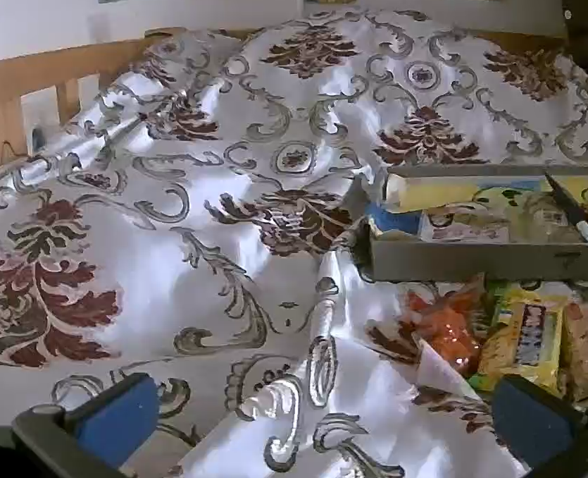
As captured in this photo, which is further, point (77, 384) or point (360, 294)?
point (360, 294)

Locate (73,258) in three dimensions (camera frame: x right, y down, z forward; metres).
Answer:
(-0.155, 0.013, 0.343)

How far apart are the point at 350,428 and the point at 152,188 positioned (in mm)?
320

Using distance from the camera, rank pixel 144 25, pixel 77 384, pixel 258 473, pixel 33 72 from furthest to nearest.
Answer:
pixel 144 25
pixel 33 72
pixel 77 384
pixel 258 473

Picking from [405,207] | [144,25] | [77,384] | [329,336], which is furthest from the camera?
[144,25]

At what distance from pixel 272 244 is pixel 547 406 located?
379 mm

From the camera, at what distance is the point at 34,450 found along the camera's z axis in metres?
0.076

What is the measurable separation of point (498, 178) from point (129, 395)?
0.610 meters

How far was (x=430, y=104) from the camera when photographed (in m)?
0.798

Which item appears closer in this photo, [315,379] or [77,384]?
[77,384]

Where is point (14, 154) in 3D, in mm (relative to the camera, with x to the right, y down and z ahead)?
(-377, -114, 624)

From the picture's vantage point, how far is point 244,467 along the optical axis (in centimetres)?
21.4

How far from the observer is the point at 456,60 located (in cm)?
85.9

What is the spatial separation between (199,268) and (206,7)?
3.533 ft

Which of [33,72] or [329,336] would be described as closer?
[329,336]

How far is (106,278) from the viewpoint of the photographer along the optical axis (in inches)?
13.47

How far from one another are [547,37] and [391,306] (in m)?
1.127

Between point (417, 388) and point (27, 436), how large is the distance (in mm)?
245

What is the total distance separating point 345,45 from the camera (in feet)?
2.881

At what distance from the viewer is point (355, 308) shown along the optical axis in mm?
379

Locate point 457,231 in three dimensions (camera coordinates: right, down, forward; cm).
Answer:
(16.5, -0.8, 51.2)

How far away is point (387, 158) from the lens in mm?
721

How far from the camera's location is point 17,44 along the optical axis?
51.55 inches
